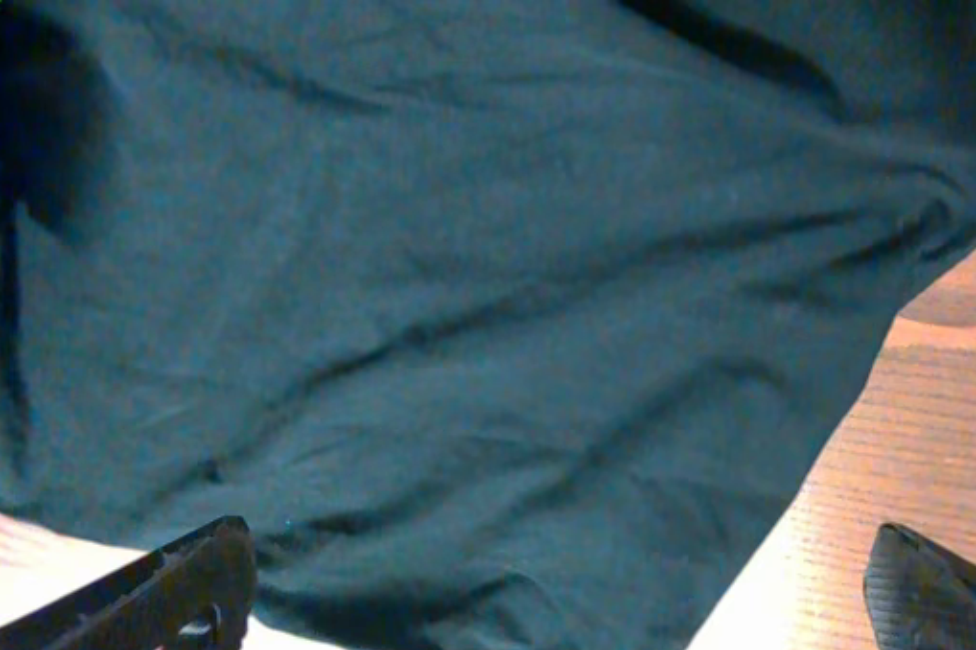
my fingertips and the black garment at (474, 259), less than 300 millimetres apart?
=> Yes
